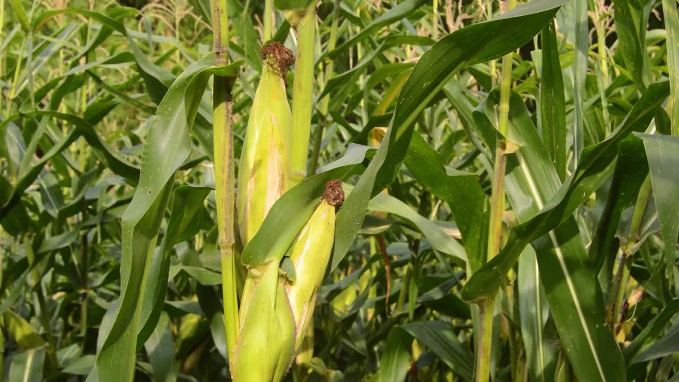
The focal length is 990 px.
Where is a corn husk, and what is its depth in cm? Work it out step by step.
Location: (264, 145)
Opposite edges: (246, 244), (280, 44)
Size in pixels = √((280 − 246)² + (244 − 44)²) = 203 px
Actual size ≈ 21.4 cm
Distance = focal length × actual size ÷ size in pixels = 990 × 21.4 ÷ 203 = 104.4 cm
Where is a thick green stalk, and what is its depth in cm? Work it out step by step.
Location: (625, 251)
Opposite edges: (611, 328), (649, 174)
Size in pixels = √((649 − 611)² + (328 − 174)²) = 159 px
Actual size ≈ 21.1 cm
Distance = focal length × actual size ÷ size in pixels = 990 × 21.1 ÷ 159 = 131.4 cm
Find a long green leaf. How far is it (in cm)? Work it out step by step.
Location: (565, 195)
Opposite edges: (468, 299), (667, 83)
Size in pixels = √((667 − 468)² + (299 − 83)²) = 294 px
Actual size ≈ 35.5 cm
Distance = focal length × actual size ÷ size in pixels = 990 × 35.5 ÷ 294 = 119.5 cm
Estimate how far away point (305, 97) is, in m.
1.048
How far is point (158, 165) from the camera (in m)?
1.022
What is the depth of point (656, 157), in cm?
108.6
